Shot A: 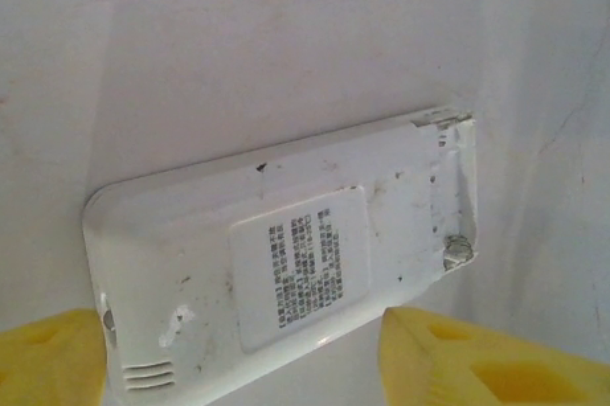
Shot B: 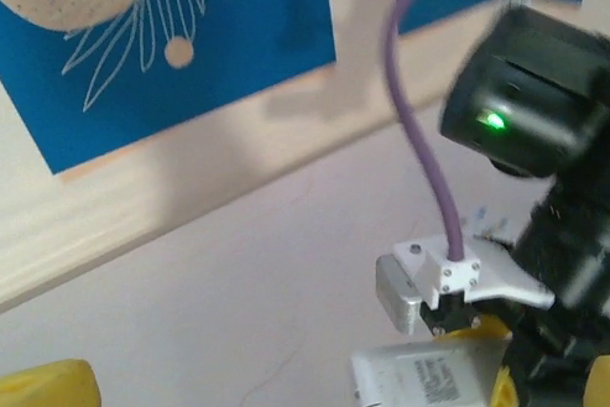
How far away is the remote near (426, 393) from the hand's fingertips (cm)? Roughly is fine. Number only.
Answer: 20
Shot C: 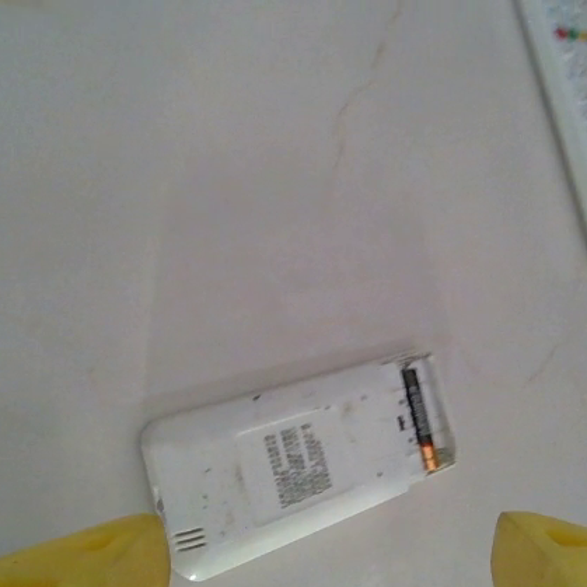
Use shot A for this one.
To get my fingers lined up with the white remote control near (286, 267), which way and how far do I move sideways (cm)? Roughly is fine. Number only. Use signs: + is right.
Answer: 1
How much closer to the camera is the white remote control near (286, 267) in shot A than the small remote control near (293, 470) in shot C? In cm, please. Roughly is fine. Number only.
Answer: 7
